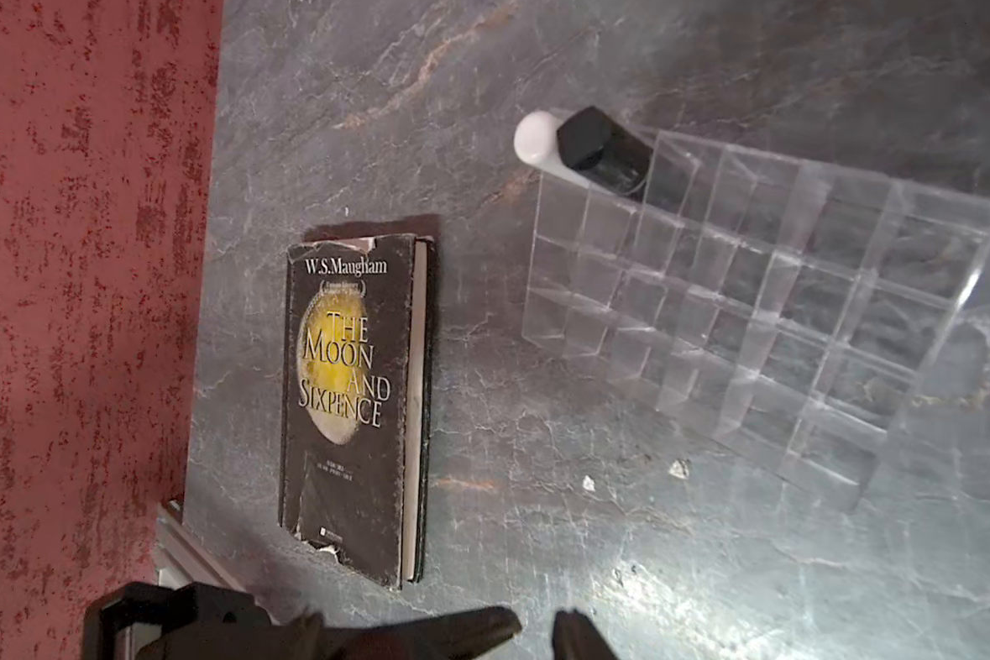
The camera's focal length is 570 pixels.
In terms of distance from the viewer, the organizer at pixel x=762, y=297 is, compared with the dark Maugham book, closer.
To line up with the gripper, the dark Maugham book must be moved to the right in this image.
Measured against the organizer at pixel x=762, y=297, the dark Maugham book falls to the left in the image.
